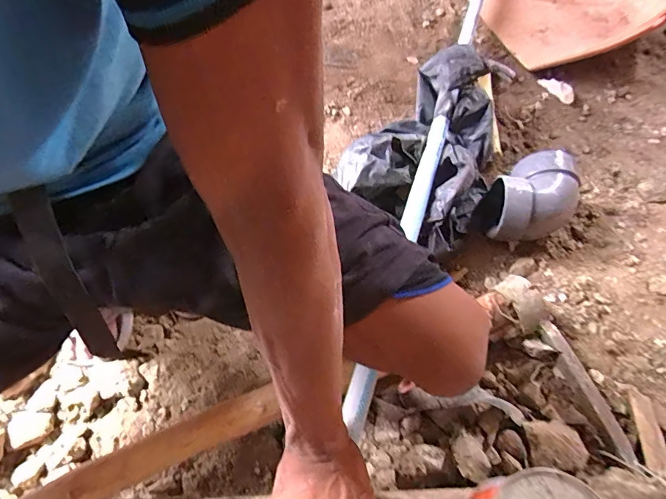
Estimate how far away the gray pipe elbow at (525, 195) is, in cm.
62.6
